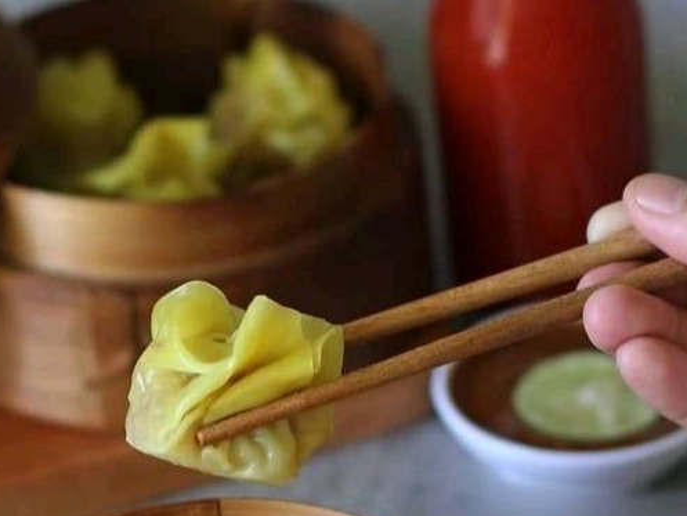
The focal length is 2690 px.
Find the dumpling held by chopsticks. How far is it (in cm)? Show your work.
Pixel: (231, 381)
Opposite edges: (132, 386), (339, 375)
Span in pixels = √((339 - 132)² + (386 - 375)²) = 207 px
True span ≈ 4.8 cm
Depth = focal length × true span / span in pixels = 2690 × 4.8 / 207 = 62.4 cm
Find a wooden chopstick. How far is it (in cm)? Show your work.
Pixel: (501, 287)
Opposite edges: (346, 336), (647, 242)
Span in pixels = √((647 - 346)² + (336 - 242)²) = 315 px
True span ≈ 7.3 cm
Depth = focal length × true span / span in pixels = 2690 × 7.3 / 315 = 62.3 cm
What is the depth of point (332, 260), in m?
0.786
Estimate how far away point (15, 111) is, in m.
0.805
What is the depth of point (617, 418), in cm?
78.0
